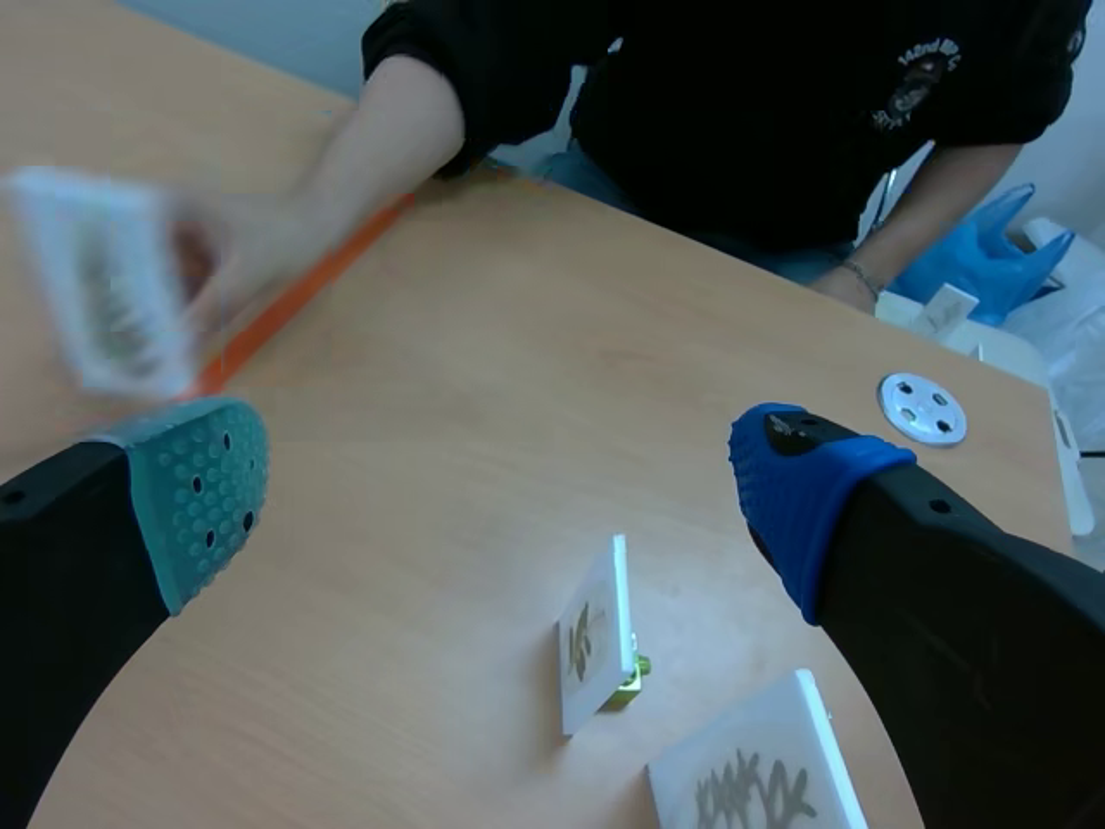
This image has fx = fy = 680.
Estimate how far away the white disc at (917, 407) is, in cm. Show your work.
Real span ≈ 7.7 cm
Opposite edges: (881, 385), (963, 436)
Apparent span = √((963 − 881)² + (436 − 385)²) = 97 px
Depth = focal length × real span ÷ apparent span = 680 × 7.7 ÷ 97 = 54.0 cm
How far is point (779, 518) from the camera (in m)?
0.106
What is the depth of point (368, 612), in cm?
36.2
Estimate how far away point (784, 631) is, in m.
0.410
